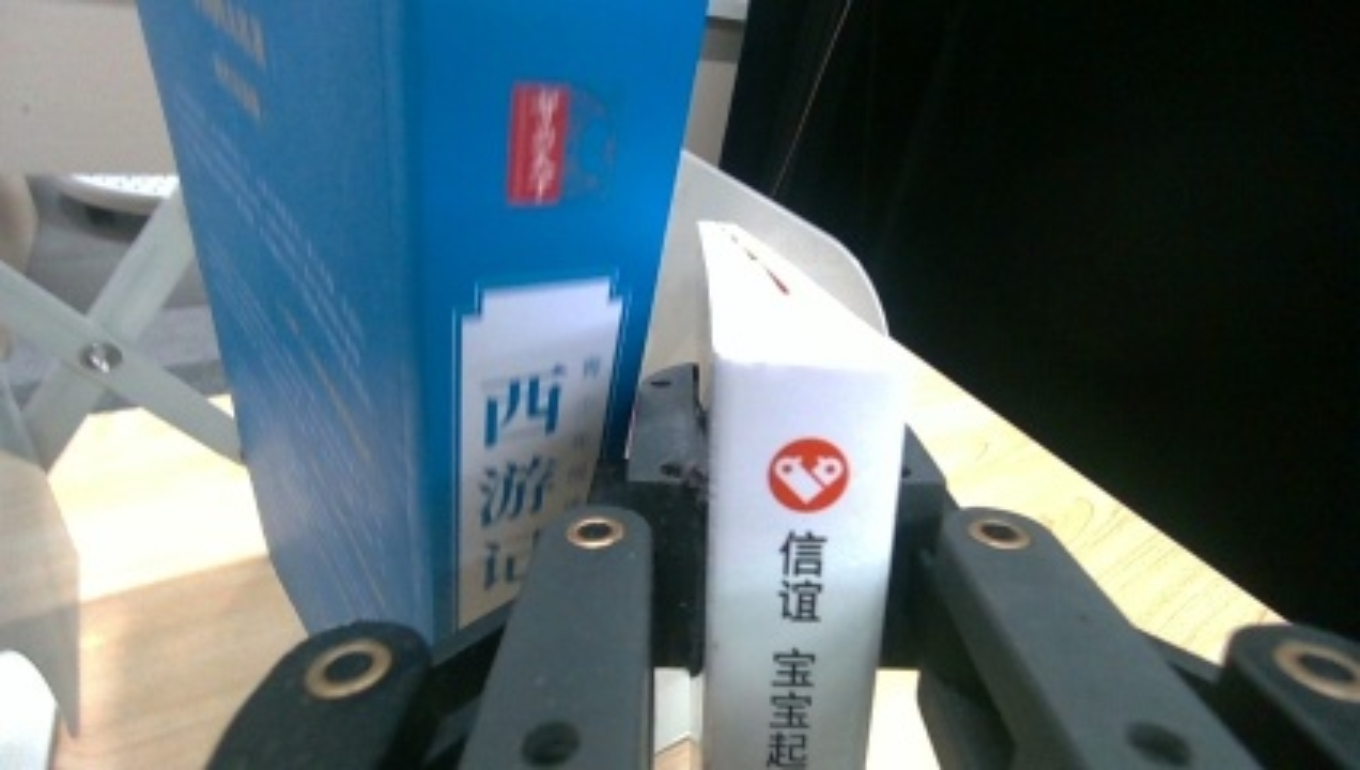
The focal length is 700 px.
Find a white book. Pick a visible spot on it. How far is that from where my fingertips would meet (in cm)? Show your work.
Where the fingertips would meet: at (740, 431), depth ≈ 11.4 cm
White book: at (806, 376), depth ≈ 6.5 cm
Forward = object depth - fingertip depth = 6.5 - 11.4 = -4.9 cm
Right of the fingertips ≈ 0.2 cm
Down from the fingertips ≈ -0.8 cm
Distance = sqrt(forward^2 + right^2 + down^2) = sqrt((-4.9)^2 + 0.2^2 + (-0.8)^2) = 5.0 cm
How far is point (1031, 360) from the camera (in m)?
1.22
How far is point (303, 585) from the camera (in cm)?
21.8
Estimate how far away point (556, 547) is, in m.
0.07
